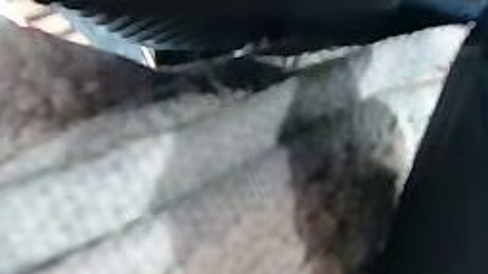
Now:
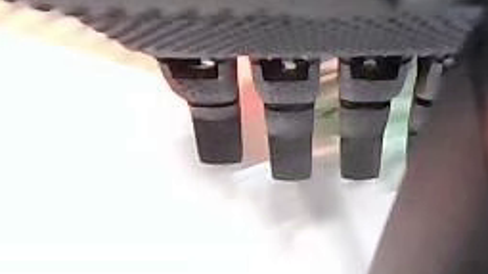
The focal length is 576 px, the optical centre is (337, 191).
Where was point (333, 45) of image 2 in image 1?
on the gripper
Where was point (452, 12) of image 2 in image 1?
on the gripper
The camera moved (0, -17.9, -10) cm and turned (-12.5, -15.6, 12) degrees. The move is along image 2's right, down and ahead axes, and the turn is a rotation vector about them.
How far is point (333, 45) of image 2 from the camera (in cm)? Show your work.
Match in image 1: it moves with the camera, so can't triangulate
Depth by eye ≈ 7.9 cm
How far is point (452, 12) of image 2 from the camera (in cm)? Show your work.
Match in image 1: it moves with the camera, so can't triangulate
Depth by eye ≈ 6.5 cm
